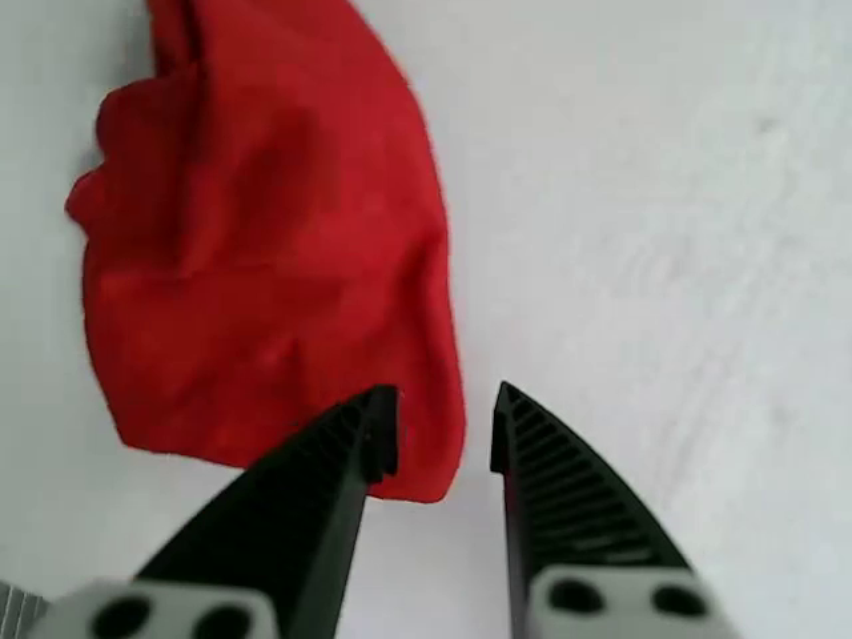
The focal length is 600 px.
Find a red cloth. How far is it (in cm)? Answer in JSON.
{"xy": [258, 212], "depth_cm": 20.9}
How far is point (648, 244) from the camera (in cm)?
23.3
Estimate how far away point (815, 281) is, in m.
0.23
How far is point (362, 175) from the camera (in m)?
0.21
